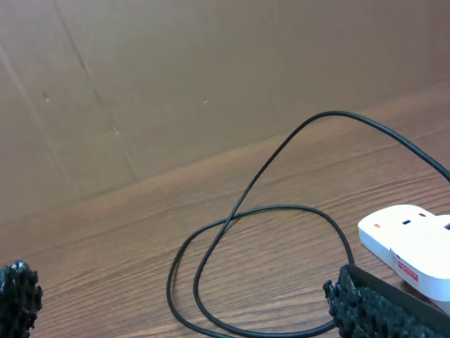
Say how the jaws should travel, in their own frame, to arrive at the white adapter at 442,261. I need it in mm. 177 mm to the right; 77 mm down; 95 mm forward
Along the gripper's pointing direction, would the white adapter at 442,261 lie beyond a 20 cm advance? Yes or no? No
